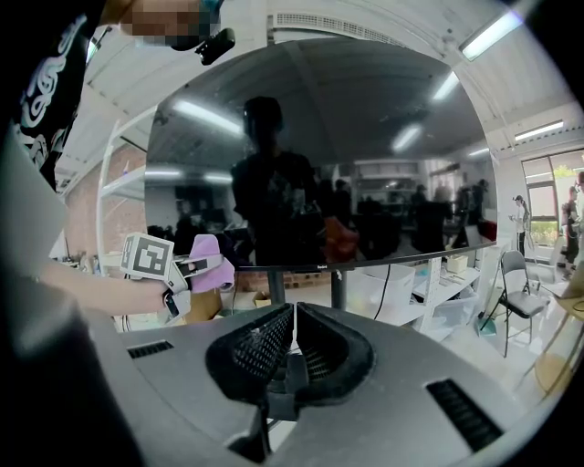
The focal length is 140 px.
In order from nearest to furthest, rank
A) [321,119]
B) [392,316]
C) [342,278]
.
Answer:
[321,119]
[342,278]
[392,316]

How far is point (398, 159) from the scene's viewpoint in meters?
0.219

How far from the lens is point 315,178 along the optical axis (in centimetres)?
25.5

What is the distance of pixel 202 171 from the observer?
0.292m

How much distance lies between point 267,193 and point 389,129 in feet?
0.979

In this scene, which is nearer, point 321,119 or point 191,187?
point 321,119

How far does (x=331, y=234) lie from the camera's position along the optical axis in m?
0.265

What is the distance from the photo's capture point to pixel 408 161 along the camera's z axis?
0.705ft

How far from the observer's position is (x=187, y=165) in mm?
297

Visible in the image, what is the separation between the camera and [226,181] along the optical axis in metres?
0.286

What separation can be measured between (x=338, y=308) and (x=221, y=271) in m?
0.368

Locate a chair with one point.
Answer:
[519,287]

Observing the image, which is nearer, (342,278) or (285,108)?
(285,108)

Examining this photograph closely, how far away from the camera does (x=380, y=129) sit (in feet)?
0.709

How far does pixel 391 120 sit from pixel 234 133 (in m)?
0.358

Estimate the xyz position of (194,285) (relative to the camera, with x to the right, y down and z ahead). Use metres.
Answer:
(-0.217, 0.112, 0.247)

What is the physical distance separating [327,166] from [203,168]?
30.0 centimetres

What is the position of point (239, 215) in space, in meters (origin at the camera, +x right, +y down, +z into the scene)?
(-0.124, -0.042, 0.292)
